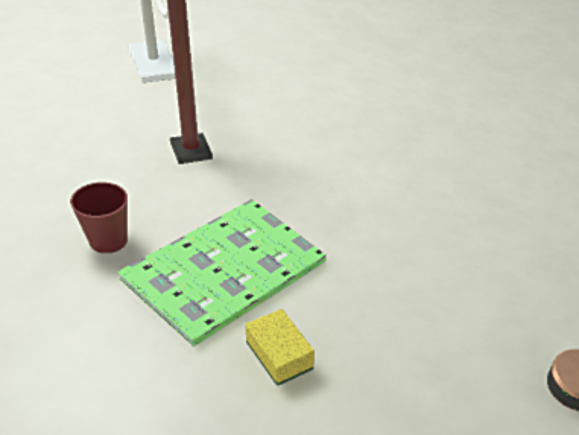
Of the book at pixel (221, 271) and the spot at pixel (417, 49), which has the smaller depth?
the book at pixel (221, 271)
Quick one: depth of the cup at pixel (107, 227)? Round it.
around 109 cm
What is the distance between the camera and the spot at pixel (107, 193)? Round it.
around 114 cm
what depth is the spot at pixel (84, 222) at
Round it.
around 109 cm
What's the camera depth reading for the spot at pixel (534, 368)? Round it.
around 98 cm
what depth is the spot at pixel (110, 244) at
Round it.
around 112 cm
